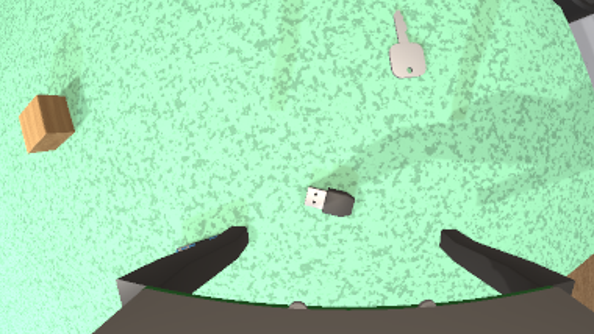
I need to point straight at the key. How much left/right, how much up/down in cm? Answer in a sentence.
To center the key on the tool axis, the gripper moves 4.0 cm to the right and 10.8 cm up.
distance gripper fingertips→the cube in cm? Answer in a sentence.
The distance separating the cube from the fingertips is 23.5 cm.
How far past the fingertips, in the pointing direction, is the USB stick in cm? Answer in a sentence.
To be level with the USB stick, the gripper must still advance 3.0 cm.
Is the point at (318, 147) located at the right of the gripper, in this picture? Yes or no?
no
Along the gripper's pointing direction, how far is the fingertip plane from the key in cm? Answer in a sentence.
The approach-axis offset between the TCP and the key is 3.3 cm.
